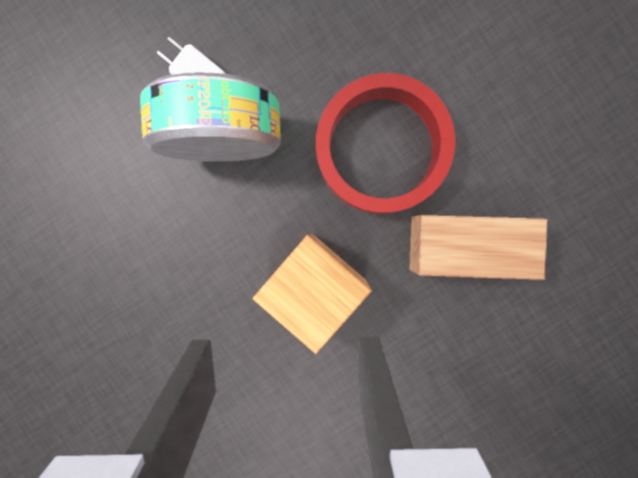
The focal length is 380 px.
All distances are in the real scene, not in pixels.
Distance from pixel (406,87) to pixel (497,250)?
125 millimetres
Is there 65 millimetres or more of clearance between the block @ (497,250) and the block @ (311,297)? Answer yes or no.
no
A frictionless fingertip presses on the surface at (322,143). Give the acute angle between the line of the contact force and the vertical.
0°
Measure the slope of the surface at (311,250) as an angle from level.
1°
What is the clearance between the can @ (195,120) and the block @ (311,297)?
60 millimetres
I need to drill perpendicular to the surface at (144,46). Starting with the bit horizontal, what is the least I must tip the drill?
90°
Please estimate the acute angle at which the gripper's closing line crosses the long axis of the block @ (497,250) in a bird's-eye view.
3°
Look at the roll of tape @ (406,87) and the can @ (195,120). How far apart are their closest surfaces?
25 millimetres
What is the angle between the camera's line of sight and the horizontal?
87°
